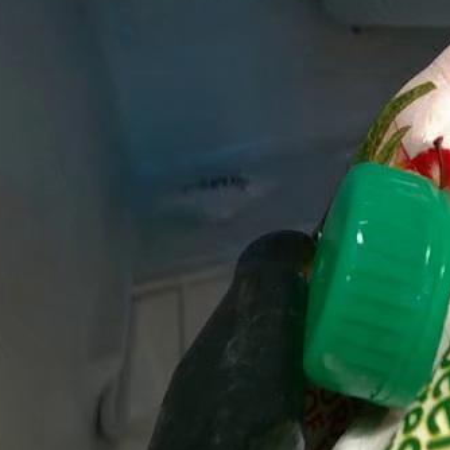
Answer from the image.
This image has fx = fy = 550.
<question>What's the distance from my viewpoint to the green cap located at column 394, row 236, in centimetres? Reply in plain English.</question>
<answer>In this image, the depth of the green cap located at column 394, row 236 is roughly 6 centimetres.</answer>
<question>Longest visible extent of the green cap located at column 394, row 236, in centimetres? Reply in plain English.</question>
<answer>Tip to tip, the green cap located at column 394, row 236 measures about 3 centimetres.</answer>
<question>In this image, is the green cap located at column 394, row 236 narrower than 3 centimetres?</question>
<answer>Yes</answer>
